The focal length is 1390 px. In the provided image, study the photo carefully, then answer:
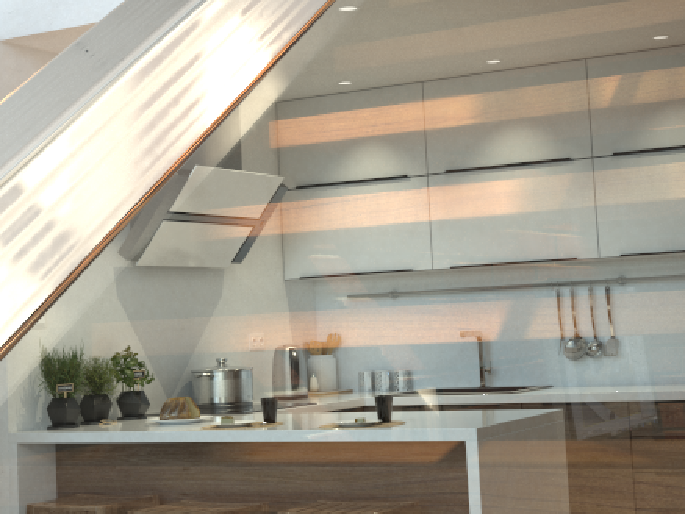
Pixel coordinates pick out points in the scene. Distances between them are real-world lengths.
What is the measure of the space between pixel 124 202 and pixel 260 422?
7cm

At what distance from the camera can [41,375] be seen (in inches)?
9.6

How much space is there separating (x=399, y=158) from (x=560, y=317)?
122 millimetres

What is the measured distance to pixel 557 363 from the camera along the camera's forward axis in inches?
18.2

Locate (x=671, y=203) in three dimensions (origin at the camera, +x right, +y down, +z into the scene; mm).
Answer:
(142, -23, 596)

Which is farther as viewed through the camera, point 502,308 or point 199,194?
point 502,308

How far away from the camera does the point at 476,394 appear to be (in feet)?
1.32

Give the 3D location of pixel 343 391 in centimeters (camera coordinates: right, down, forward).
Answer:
(0, 3, 33)

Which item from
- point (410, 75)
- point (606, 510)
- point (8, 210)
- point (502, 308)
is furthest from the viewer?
point (606, 510)

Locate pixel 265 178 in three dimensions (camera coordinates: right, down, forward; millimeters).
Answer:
(-17, -18, 310)

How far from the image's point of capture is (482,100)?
0.42 metres

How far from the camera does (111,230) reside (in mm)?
251

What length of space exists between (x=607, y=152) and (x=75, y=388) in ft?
1.04

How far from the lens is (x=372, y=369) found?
0.35m

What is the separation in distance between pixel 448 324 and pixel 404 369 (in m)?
0.03

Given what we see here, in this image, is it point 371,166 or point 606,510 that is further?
point 606,510

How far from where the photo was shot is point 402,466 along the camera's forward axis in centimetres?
36

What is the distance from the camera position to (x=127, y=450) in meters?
0.26

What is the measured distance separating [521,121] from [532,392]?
0.09 m

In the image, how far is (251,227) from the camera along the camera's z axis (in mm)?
303

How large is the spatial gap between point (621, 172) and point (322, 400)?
25cm

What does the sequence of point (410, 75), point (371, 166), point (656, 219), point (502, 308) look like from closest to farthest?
point (371, 166) → point (410, 75) → point (502, 308) → point (656, 219)

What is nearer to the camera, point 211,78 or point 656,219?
point 211,78
